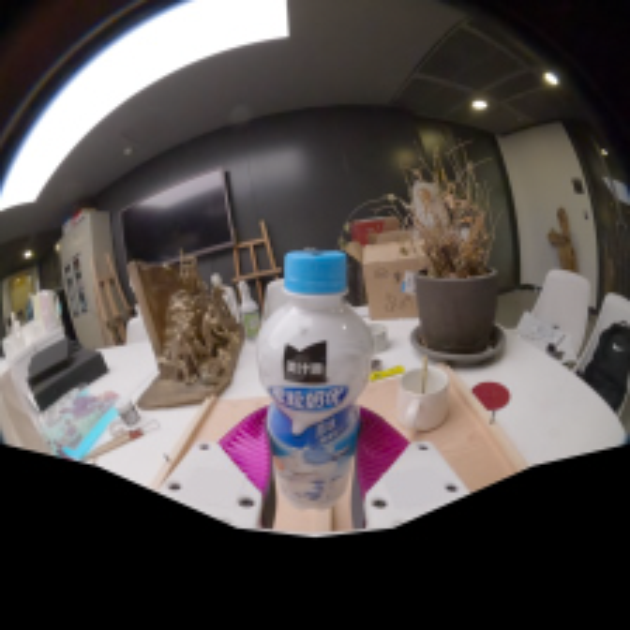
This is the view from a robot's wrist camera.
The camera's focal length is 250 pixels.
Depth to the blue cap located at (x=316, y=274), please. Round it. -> 9cm.
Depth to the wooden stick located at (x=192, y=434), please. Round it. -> 40cm.
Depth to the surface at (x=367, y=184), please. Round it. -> 239cm.
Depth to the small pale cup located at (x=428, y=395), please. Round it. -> 32cm.
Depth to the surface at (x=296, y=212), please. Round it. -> 242cm.
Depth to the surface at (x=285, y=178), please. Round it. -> 232cm.
